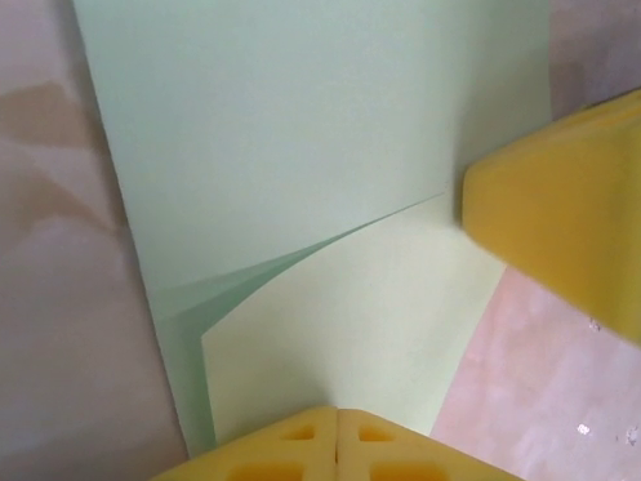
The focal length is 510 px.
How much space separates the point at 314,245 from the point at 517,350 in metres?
0.067

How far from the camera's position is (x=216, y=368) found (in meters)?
0.080

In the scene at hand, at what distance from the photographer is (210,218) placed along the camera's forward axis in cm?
7.5

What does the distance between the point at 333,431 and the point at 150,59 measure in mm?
61

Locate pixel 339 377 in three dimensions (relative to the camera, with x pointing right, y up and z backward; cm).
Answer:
(0.4, -2.5, -9.4)

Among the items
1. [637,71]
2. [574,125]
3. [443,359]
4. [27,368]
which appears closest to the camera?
[27,368]

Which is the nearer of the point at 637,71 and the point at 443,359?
the point at 443,359

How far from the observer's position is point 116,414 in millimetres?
72

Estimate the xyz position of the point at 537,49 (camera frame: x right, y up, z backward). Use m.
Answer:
(0.047, 0.041, -0.109)

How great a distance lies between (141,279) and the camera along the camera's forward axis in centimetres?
7.1

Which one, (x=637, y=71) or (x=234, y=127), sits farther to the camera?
(x=637, y=71)

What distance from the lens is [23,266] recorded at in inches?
2.50

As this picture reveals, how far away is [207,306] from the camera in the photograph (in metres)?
0.077

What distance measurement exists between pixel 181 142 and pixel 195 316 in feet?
0.084

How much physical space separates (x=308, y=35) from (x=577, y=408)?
0.127 m

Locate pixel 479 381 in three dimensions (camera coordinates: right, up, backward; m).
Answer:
(0.037, -0.033, -0.116)

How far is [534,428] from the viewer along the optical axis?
0.435 ft

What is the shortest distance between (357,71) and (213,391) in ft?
0.188

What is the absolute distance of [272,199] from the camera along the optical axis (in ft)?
0.264

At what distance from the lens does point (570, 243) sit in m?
0.075

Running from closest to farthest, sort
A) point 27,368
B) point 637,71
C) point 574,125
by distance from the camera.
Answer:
point 27,368
point 574,125
point 637,71

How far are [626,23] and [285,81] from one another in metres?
0.100

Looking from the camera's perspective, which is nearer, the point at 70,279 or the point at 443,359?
the point at 70,279
